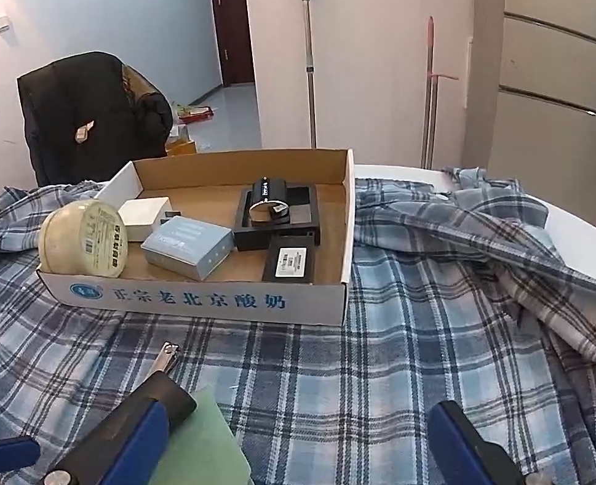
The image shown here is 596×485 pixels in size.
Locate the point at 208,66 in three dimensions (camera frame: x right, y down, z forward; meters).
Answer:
(-0.985, -2.010, 3.865)

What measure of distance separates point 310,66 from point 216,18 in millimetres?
3094

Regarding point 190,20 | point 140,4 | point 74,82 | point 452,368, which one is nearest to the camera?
point 452,368

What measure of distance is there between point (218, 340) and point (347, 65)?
5.057ft

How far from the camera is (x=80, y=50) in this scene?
1.968m

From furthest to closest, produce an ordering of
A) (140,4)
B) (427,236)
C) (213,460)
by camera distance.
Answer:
(140,4) → (427,236) → (213,460)

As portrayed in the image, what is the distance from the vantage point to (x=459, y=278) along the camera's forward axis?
270mm

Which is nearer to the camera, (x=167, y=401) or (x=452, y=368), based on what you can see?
(x=167, y=401)

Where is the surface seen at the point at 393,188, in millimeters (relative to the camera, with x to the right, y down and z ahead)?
(96, -57, 373)

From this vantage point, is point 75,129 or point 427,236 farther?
point 75,129

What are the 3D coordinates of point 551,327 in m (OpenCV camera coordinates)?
(0.166, 0.049, 0.202)

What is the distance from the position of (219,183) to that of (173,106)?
10.451 ft

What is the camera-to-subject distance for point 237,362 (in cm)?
22.3

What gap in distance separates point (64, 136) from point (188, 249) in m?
1.418

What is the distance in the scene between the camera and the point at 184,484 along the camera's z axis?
151 millimetres

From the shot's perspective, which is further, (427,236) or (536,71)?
(536,71)

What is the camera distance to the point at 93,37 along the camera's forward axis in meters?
2.058

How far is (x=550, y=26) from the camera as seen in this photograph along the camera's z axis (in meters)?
0.826

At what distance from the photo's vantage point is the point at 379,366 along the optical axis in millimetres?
213

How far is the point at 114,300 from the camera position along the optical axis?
25.5 centimetres

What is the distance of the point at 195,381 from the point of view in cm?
21.2

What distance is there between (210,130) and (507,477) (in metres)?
3.105

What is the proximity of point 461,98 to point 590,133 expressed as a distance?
61.2cm
